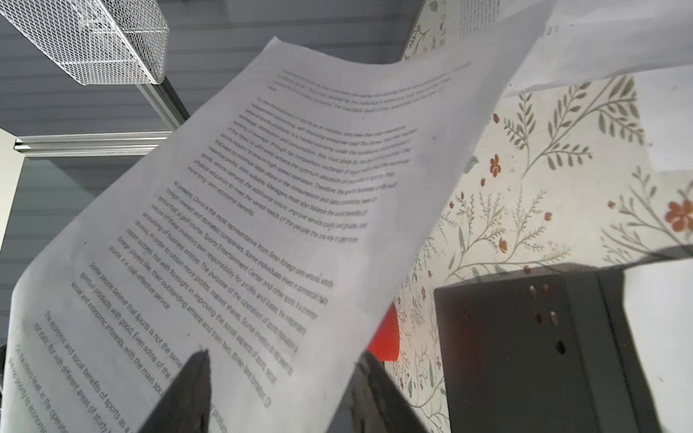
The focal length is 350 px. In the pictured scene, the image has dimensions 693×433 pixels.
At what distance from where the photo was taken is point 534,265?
272 mm

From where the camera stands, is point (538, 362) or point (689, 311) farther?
point (538, 362)

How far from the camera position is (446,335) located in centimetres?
42.2

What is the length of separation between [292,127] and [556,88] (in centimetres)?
16.6

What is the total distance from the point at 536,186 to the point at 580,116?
0.179 feet

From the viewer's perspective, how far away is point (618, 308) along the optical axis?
0.204m

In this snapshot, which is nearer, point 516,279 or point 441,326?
point 516,279

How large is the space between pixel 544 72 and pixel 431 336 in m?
0.328

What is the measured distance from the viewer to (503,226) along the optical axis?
1.007 feet

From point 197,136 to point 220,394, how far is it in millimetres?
146

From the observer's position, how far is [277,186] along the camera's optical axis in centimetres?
20.0

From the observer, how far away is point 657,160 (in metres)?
0.181

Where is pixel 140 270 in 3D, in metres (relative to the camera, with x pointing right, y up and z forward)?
(-0.115, -0.029, 0.179)

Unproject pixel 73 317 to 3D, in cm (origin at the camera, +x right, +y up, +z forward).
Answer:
(-14.8, -5.2, 16.9)

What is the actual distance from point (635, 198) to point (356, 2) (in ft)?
1.388

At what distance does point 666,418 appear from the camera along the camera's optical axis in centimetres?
18.6

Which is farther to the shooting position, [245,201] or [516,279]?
[516,279]

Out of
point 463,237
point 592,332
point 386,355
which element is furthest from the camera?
point 386,355

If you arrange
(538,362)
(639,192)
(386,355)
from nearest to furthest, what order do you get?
(639,192), (538,362), (386,355)

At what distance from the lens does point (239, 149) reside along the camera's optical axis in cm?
21.0

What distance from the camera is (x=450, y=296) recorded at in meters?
0.406

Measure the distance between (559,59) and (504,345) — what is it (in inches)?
7.71

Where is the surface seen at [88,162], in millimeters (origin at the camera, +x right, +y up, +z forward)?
(-676, 130, 793)
